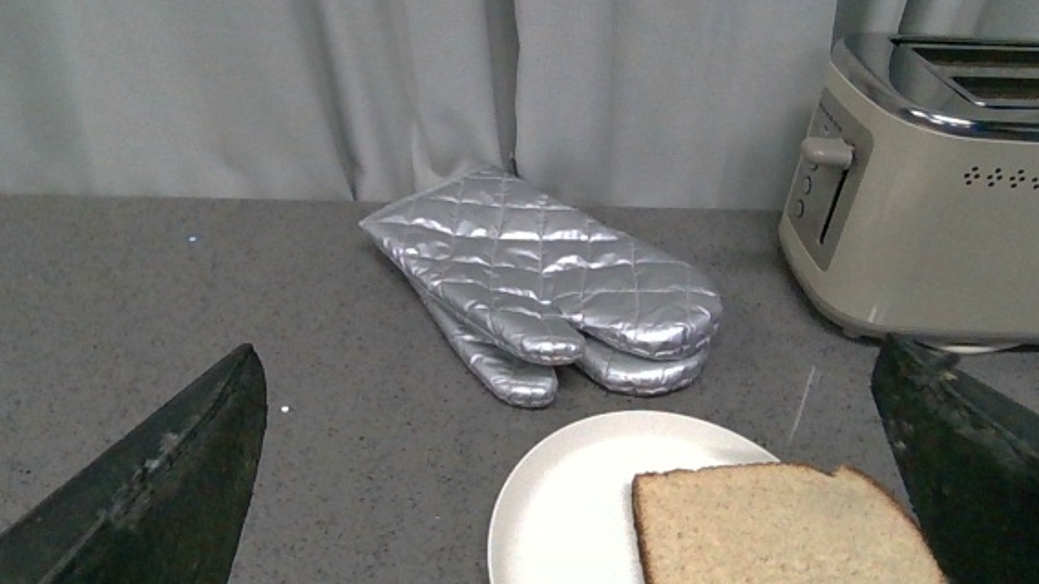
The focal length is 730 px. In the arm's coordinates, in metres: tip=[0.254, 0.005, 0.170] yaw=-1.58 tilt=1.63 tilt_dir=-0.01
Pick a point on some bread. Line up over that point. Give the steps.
Bread: at (784, 566)
Spot straight below the gripper: below the image
Error right in the image ≈ 0.140 m
Error up in the image ≈ 0.159 m
Image right, in the arm's axes = (cos(yaw), sin(yaw)) = (cos(-1.58), sin(-1.58)) = (-0.009, -1.000)
Image up, in the arm's axes = (-sin(yaw), cos(yaw)) = (1.000, -0.009)
Move = error right × image right + error up × image up = 0.140 × (-0.009, -1.000) + 0.159 × (1.000, -0.009) = (0.158, -0.141) m
Goal = tip + move = (0.254, 0.005) + (0.158, -0.141) = (0.412, -0.136) m
Length of the move = √(0.158² + (-0.141)²) = 0.212 m
Lined up before moving (within 0.02 m)? 0.212 ≥ 0.02, so no
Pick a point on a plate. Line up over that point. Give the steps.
Plate: at (557, 535)
Spot straight below the gripper: below the image
Error right in the image ≈ 0.033 m
Error up in the image ≈ 0.195 m
Image right, in the arm's axes = (cos(yaw), sin(yaw)) = (cos(-1.58), sin(-1.58)) = (-0.009, -1.000)
Image up, in the arm's axes = (-sin(yaw), cos(yaw)) = (1.000, -0.009)
Move = error right × image right + error up × image up = 0.033 × (-0.009, -1.000) + 0.195 × (1.000, -0.009) = (0.195, -0.035) m
Goal = tip + move = (0.254, 0.005) + (0.195, -0.035) = (0.449, -0.030) m
Length of the move = √(0.195² + (-0.035)²) = 0.198 m
Lined up before moving (within 0.02 m)? 0.198 ≥ 0.02, so no
